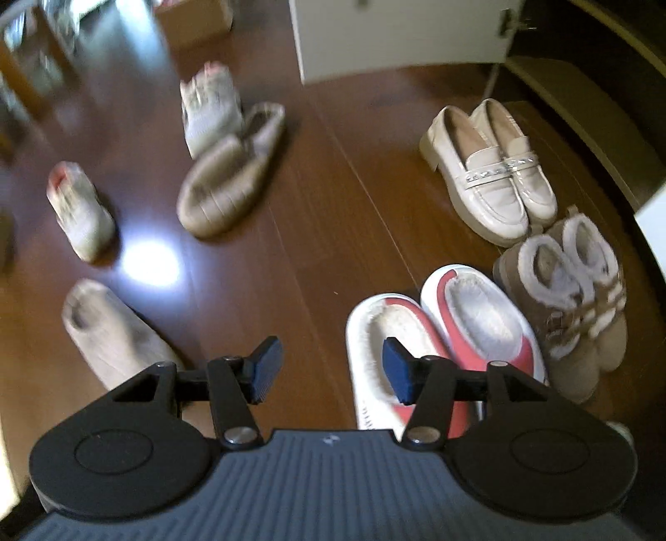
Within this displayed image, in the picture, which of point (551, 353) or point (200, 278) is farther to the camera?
point (200, 278)

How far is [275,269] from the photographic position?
0.405 m

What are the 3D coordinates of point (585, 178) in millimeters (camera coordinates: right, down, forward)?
(519, -192, 460)

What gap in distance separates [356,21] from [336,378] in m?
0.467

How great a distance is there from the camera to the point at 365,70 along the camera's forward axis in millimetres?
403

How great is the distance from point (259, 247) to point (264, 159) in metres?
0.143

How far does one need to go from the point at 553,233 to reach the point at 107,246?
0.716 m

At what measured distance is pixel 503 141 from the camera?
1.367 feet

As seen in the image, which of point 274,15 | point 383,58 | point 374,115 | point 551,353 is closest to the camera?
point 551,353

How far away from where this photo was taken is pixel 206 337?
1.220 ft

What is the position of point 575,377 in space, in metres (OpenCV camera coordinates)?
(0.304, 0.132, 0.284)

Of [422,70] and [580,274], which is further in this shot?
[422,70]

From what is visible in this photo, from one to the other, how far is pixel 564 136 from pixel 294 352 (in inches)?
28.04

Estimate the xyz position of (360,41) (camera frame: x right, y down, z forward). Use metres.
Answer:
(0.038, -0.328, 0.351)

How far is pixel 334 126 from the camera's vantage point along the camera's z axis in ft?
1.671

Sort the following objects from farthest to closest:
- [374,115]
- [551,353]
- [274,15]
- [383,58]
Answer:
[274,15] → [374,115] → [383,58] → [551,353]

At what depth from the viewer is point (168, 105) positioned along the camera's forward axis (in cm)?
58.4

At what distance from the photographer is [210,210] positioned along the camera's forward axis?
0.407 metres

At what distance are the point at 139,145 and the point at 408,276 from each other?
60.5 cm

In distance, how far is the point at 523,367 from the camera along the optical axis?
249 millimetres

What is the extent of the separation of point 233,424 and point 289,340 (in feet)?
1.020

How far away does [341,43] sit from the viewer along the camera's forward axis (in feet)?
1.141

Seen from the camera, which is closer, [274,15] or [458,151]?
[458,151]
